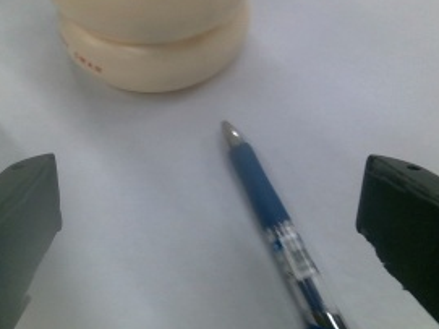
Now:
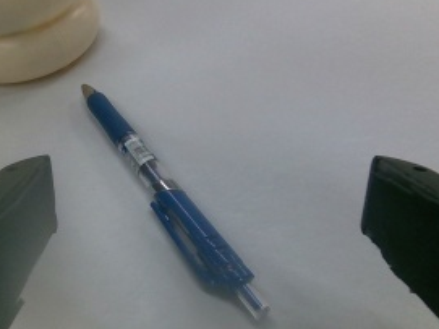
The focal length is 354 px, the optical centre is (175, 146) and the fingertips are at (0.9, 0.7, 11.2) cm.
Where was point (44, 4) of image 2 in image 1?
[205, 19]
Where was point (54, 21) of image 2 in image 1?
[207, 34]
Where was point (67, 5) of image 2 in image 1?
[225, 19]
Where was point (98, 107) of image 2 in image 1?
[241, 160]
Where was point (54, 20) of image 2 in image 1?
[207, 32]
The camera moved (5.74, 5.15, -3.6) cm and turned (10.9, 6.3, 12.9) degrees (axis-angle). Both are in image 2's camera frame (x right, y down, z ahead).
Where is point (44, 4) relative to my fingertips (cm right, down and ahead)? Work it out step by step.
Same point in image 1: (205, 19)
Lens distortion: small
Without the rotation = (205, 19) rotated by (-10.9, -6.3, -12.9) degrees = (145, 91)
Disparity in x = 145 − 44 = 101 px
Pixels from centre = 145 − 175 = -30 px
Depth = (focal length × move right − pixels from centre × move ahead) ÷ disparity = (354 × 5.74 − (-30) × (-3.6)) ÷ 101 = (2031.96 − 108) ÷ 101 = 1923.96 ÷ 101 = 19.0 cm
Right of the camera = (x − centre x) × depth ÷ focal length = (44 − 175) × 19.0 ÷ 354 = -7.0 cm
Down from the camera = (y − centre y) × depth ÷ focal length = (4 − 146) × 19.0 ÷ 354 = -7.6 cm
From the fingertips = (right, down, depth) − fingertips = (-7.0, -7.6, 19.0) − (0.9, 0.7, 11.2) = (-7.9, -8.3, 7.8) cm
If I closed now, would that point be between the fingertips? no
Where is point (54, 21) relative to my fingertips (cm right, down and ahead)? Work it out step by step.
Same point in image 1: (207, 34)
Lens distortion: small
Without the rotation = (207, 34) rotated by (-10.9, -6.3, -12.9) degrees = (150, 104)
Disparity in x = 150 − 54 = 96 px
Pixels from centre = 150 − 175 = -25 px
Depth = (focal length × move right − pixels from centre × move ahead) ÷ disparity = (354 × 5.74 − (-25) × (-3.6)) ÷ 96 = (2031.96 − 90) ÷ 96 = 1941.96 ÷ 96 = 20.2 cm
Right of the camera = (x − centre x) × depth ÷ focal length = (54 − 175) × 20.2 ÷ 354 = -6.9 cm
Down from the camera = (y − centre y) × depth ÷ focal length = (21 − 146) × 20.2 ÷ 354 = -7.1 cm
From the fingertips = (right, down, depth) − fingertips = (-6.9, -7.1, 20.2) − (0.9, 0.7, 11.2) = (-7.8, -7.8, 9.0) cm
If I closed now, would that point be between the fingertips? no
